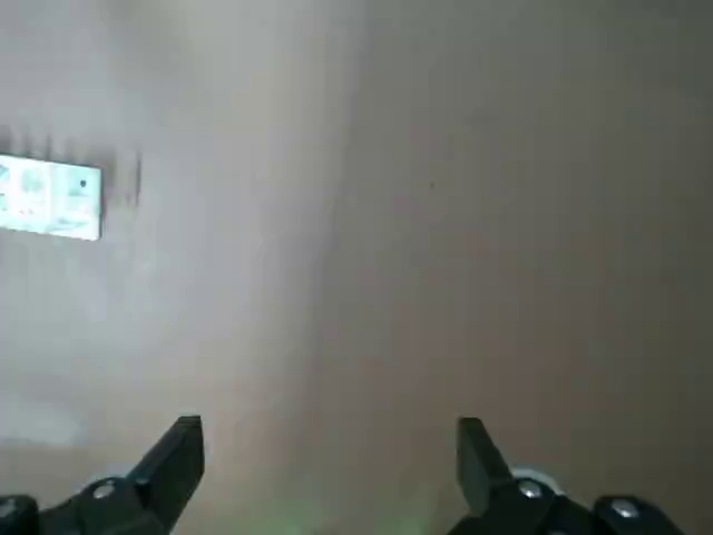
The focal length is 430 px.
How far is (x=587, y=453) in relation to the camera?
627 mm

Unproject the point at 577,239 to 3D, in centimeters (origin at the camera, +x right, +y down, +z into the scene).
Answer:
(29.5, -4.1, 57.6)

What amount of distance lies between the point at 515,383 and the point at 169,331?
0.506 m

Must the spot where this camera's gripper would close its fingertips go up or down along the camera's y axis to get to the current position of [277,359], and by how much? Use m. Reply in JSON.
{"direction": "down", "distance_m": 0.076}

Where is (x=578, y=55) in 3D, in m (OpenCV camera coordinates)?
(0.278, -0.270, 0.538)

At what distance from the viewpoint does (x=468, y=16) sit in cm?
53.7

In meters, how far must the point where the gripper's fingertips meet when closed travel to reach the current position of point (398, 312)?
0.455

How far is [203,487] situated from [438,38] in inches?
28.84

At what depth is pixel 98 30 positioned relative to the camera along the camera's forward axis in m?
0.564

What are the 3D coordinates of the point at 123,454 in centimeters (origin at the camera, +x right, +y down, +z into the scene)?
(-36.6, 28.8, 66.7)

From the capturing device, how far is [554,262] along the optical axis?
583mm

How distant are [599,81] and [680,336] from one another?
1.184 ft

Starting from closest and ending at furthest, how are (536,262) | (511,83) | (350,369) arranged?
1. (511,83)
2. (536,262)
3. (350,369)

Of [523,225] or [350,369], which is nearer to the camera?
[523,225]

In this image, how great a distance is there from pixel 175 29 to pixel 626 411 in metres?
0.812

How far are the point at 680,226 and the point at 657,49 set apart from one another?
0.741 ft

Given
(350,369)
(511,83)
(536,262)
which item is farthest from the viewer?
(350,369)

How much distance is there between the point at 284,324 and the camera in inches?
24.33

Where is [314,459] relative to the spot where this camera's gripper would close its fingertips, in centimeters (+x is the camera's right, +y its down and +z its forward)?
(-5.7, 23.4, 49.6)

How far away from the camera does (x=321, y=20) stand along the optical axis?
1.796 ft

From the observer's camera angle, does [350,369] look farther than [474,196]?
Yes

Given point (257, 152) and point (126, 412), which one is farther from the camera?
point (126, 412)

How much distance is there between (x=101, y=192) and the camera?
59.8 centimetres

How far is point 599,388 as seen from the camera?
60.9 centimetres

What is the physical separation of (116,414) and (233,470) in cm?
19.9

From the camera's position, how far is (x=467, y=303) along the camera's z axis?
1.965ft

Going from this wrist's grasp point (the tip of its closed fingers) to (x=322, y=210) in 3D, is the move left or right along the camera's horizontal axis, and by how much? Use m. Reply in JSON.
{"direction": "left", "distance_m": 0.040}
